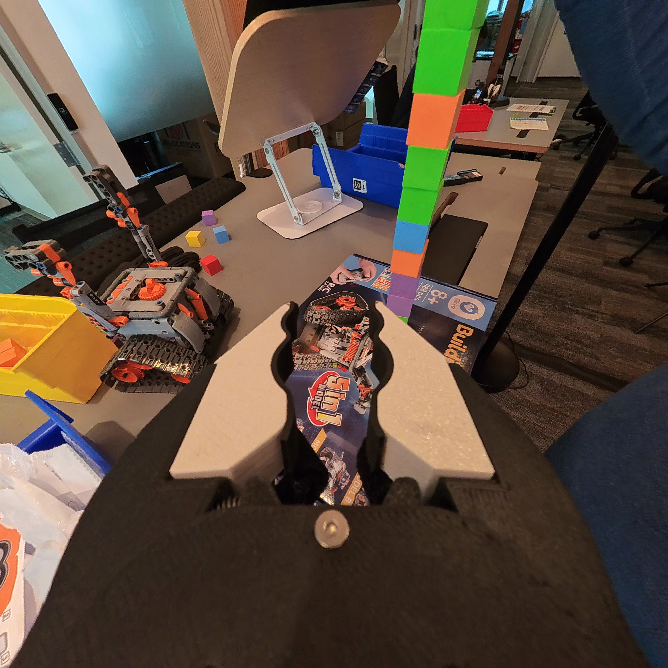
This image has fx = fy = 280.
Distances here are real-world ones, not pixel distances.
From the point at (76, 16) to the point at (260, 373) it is 2.52 m.
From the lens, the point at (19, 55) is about 1.28 m away.
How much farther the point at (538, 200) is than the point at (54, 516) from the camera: 2.66 m.
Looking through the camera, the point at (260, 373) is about 0.09 m away.
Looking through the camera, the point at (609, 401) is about 0.27 m away.
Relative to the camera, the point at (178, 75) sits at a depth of 1.89 m.
